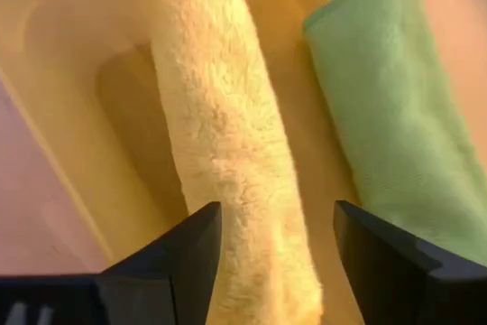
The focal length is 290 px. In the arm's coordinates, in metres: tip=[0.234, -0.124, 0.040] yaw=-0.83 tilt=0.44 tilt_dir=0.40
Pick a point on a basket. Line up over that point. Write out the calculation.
Basket: pixel (45, 118)
Going straight down, the gripper lands at: (271, 211)
Error right in the picture ≈ -0.099 m
Error up in the picture ≈ 0.039 m
Picture right, in the arm's axes = (cos(yaw), sin(yaw)) = (cos(-0.83), sin(-0.83)) = (0.675, -0.738)
Picture up, in the arm's axes = (-sin(yaw), cos(yaw)) = (0.738, 0.675)
Move = error right × picture right + error up × picture up = -0.099 × (0.675, -0.738) + 0.039 × (0.738, 0.675) = (-0.038, 0.099) m
Goal = tip + move = (0.234, -0.124) + (-0.038, 0.099) = (0.196, -0.025) m
Distance to move = √((-0.038)² + 0.099²) = 0.106 m
Lined up before moving (within 0.02 m)? 0.106 ≥ 0.02, so no
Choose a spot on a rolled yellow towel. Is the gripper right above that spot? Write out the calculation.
Rolled yellow towel: pixel (231, 153)
Going straight down, the gripper lands at: (271, 211)
Error right in the picture ≈ -0.016 m
Error up in the picture ≈ 0.023 m
Picture right, in the arm's axes = (cos(yaw), sin(yaw)) = (cos(-0.83), sin(-0.83)) = (0.675, -0.738)
Picture up, in the arm's axes = (-sin(yaw), cos(yaw)) = (0.738, 0.675)
Move = error right × picture right + error up × picture up = -0.016 × (0.675, -0.738) + 0.023 × (0.738, 0.675) = (0.006, 0.027) m
Goal = tip + move = (0.234, -0.124) + (0.006, 0.027) = (0.240, -0.097) m
Distance to move = √(0.006² + 0.027²) = 0.028 m
Lined up (within 0.02 m)? 0.028 ≥ 0.02, so no
